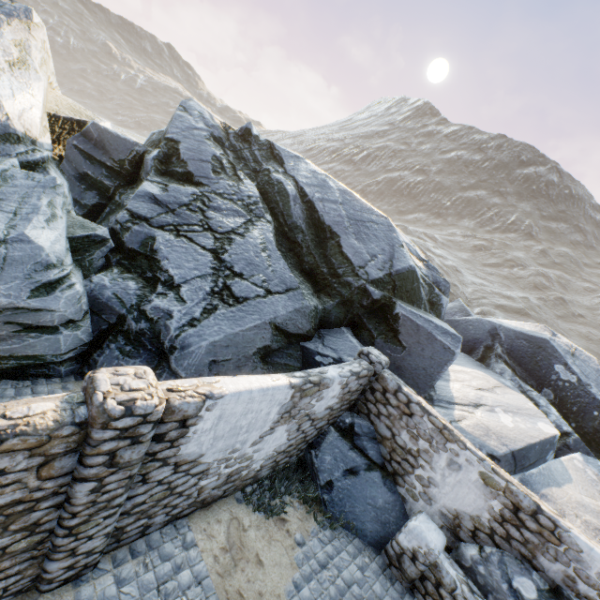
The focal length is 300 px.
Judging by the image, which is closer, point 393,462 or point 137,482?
point 137,482

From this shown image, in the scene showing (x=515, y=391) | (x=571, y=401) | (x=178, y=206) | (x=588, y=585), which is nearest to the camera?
(x=588, y=585)

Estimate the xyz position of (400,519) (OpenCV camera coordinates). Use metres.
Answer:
(2.34, 5.11, 6.98)

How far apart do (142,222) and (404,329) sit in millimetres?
8354

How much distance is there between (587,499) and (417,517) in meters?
5.17

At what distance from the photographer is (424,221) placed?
66125 mm

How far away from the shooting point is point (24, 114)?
891cm

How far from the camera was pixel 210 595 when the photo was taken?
15.4ft

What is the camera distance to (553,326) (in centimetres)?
3531

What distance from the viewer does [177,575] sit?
471 centimetres

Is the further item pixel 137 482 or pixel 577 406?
pixel 577 406

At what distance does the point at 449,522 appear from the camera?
6527 mm

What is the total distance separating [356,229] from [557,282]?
53.7 m

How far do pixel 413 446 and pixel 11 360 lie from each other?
8819 mm

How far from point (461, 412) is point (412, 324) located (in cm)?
302

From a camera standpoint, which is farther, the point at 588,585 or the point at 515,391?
the point at 515,391

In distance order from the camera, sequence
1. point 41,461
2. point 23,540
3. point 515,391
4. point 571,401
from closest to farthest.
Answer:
point 41,461
point 23,540
point 515,391
point 571,401

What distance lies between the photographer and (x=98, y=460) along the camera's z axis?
127 inches

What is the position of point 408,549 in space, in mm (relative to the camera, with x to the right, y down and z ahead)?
(2238, 5163, 6199)

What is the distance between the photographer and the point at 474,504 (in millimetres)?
6262

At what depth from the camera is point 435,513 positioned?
6.70 m

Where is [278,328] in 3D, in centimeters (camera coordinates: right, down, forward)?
(-56, 77, 803)

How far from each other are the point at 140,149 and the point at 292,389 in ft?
36.1
